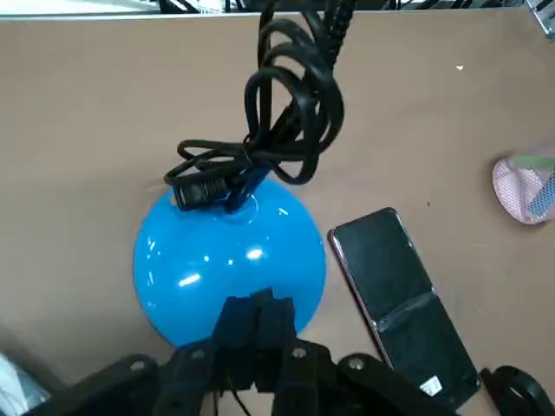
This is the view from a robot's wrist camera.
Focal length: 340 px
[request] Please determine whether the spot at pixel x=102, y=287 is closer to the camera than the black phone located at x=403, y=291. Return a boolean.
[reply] true
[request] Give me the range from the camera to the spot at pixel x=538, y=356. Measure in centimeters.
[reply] Its depth is about 31.6 centimeters.
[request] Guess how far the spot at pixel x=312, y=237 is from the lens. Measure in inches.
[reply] The spot at pixel x=312, y=237 sits about 10.4 inches away.
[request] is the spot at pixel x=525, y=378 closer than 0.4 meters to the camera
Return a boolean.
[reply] true
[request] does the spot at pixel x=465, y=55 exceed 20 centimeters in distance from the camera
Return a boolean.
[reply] true
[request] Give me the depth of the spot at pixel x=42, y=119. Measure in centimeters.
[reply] It's roughly 23.2 centimeters from the lens.
